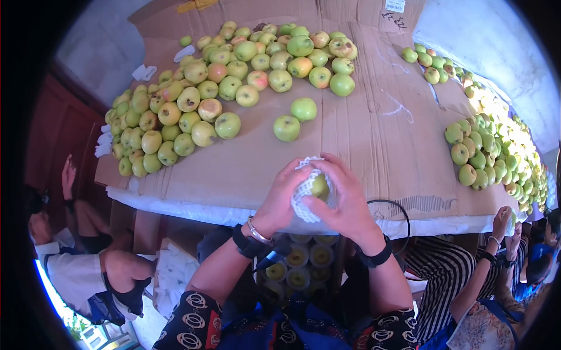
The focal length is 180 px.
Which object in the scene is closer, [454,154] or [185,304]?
[185,304]

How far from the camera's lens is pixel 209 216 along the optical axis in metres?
0.369

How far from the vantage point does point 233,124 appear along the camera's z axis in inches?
14.62

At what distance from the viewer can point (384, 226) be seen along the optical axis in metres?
0.361

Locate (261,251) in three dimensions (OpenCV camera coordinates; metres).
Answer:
(-0.060, 0.117, 0.275)

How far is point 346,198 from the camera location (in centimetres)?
24.0

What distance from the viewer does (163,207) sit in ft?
1.214

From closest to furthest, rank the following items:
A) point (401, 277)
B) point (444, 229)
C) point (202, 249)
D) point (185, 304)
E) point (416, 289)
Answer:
point (185, 304), point (401, 277), point (202, 249), point (444, 229), point (416, 289)

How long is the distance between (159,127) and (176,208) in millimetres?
222

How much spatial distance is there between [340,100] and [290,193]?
0.318 m

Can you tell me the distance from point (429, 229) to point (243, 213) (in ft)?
1.476

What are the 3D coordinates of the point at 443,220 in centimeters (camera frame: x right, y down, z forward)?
(38.6, 10.4, 34.9)

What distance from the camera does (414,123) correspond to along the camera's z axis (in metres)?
0.410

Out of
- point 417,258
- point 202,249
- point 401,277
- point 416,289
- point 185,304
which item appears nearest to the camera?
point 185,304

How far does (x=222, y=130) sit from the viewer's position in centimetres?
36.4

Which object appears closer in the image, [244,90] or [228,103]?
[244,90]

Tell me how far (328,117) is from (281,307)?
19.56 inches

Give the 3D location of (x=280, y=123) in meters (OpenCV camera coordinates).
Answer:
(-0.036, -0.120, 0.362)

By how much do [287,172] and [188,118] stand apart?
0.296 m

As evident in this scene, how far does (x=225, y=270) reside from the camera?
0.249 m

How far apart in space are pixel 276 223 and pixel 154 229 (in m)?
0.734

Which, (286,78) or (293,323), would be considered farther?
(286,78)

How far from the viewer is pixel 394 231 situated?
35.4 centimetres
